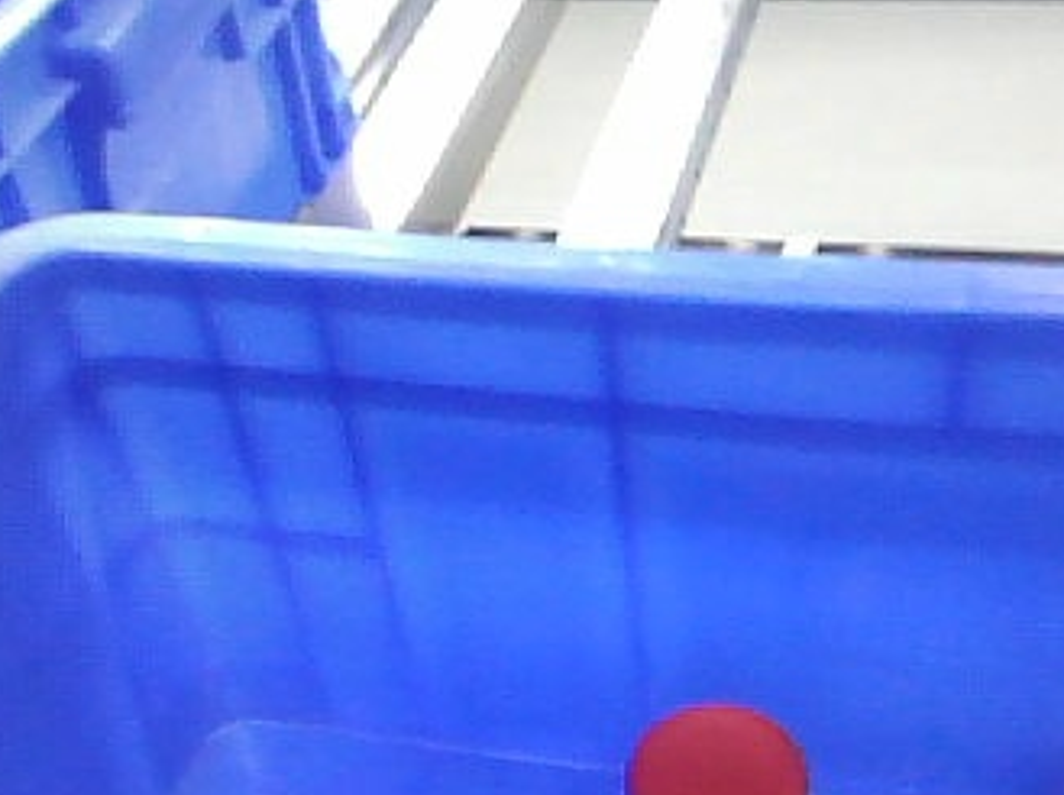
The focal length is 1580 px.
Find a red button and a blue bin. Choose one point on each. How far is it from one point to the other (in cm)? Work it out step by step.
Red button: at (713, 780), depth ≈ 32.0 cm
Blue bin: at (182, 660), depth ≈ 41.1 cm
Gap in the image plane ≈ 12.8 cm
Depth gap = 41.1 - 32.0 = 9.1 cm
Straight-line distance = √(gap in the image plane² + depth gap²) = √(12.8² + 9.1²) = 15.7 cm
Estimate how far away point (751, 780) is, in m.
0.32
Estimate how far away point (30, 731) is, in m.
0.36
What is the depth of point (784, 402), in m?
0.31
